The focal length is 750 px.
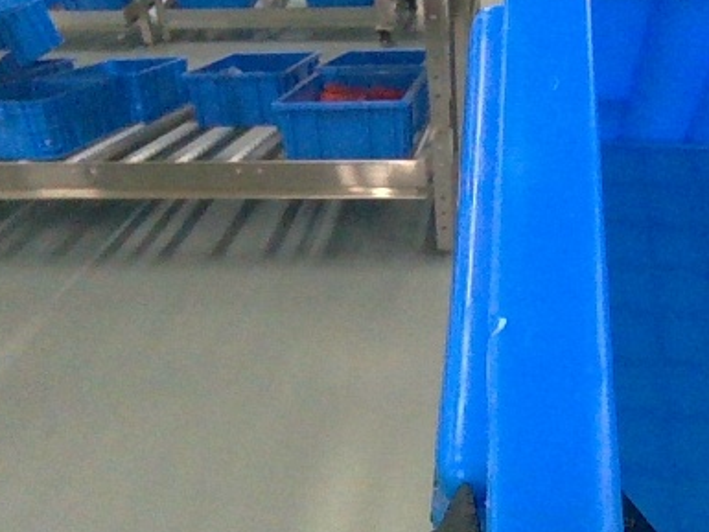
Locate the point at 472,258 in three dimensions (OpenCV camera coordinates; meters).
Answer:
(0.018, -0.001, 0.112)

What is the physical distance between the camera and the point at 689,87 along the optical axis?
28.1 centimetres

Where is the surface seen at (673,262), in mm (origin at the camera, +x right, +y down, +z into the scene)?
(124, -2, 277)

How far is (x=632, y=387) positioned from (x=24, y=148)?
83.89 inches

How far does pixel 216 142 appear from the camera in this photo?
2224mm

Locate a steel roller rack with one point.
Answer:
(155, 177)

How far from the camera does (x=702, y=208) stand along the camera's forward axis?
288 millimetres

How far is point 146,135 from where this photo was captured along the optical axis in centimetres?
233.1

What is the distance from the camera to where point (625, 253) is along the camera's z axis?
0.281 meters

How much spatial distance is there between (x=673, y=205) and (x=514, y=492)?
245 mm

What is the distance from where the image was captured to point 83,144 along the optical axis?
2.264m

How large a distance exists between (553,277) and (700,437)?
0.180m

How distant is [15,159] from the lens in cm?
212.9

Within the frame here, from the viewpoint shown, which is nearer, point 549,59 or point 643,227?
point 549,59

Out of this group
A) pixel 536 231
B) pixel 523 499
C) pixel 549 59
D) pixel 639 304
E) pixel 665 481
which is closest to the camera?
pixel 523 499

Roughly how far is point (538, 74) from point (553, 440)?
2.44 inches

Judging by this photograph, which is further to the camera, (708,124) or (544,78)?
(708,124)

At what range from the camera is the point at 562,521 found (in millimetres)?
76
